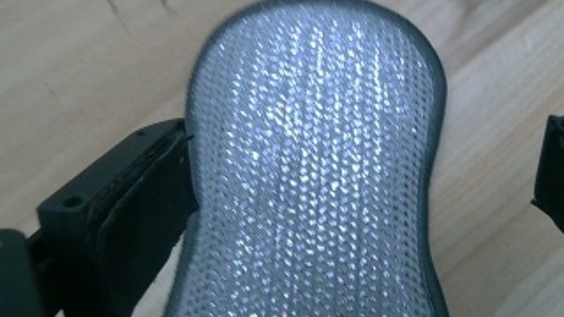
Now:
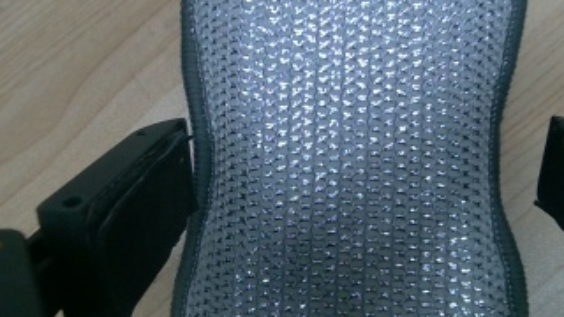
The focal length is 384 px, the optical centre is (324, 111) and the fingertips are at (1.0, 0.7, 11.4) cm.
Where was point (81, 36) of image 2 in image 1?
[110, 115]
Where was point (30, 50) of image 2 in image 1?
[70, 126]
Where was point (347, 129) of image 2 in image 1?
[304, 190]
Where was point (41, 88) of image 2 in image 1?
[74, 156]
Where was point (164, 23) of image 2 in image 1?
[173, 107]
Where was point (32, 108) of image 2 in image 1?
[65, 171]
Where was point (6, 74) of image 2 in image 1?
[48, 144]
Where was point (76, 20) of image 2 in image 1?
[108, 103]
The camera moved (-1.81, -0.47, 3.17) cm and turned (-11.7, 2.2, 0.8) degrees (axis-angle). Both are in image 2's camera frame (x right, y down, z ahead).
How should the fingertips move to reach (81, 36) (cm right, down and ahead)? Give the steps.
Same point in image 1: (110, 115)
Lens distortion: small
With the camera's turn undone = (110, 115) rotated by (11.7, -2.2, -0.8) degrees = (86, 38)
Parallax in x = 86 - 81 = 5 px, too small to triangulate
Depth ≈ 12.8 cm
Right of the camera = (x - centre x) × depth / focal length = (81 - 324) × 12.8 / 384 = -8.1 cm
Down from the camera = (y - centre y) × depth / focal length = (36 - 111) × 12.8 / 384 = -2.5 cm
From the fingertips = (right, down, depth) - fingertips = (-8.1, -2.5, 12.8) - (1.0, 0.7, 11.4) = (-9.1, -3.2, 1.4) cm
Would the fingertips close on that exact spot? no
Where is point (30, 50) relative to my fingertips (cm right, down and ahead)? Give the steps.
Same point in image 1: (70, 126)
Lens distortion: small
With the camera's turn undone = (70, 126) rotated by (11.7, -2.2, -0.8) degrees = (45, 50)
Parallax in x = 45 - 30 = 15 px
Pixels from centre = 45 - 324 = -279 px
Depth = (focal length × move right - pixels from centre × move ahead) / parallax = (384 × (-1.81) - (-279) × 3.17) / 15 = (-695.04 - (-884.43)) / 15 = 189.39 / 15 = 12.6 cm
Right of the camera ≈ -9.8 cm
Down from the camera ≈ -2.0 cm
From the fingertips = (right, down, depth) - fingertips = (-9.8, -2.0, 12.6) - (1.0, 0.7, 11.4) = (-10.8, -2.7, 1.2) cm
Would the fingertips close on that exact spot? no
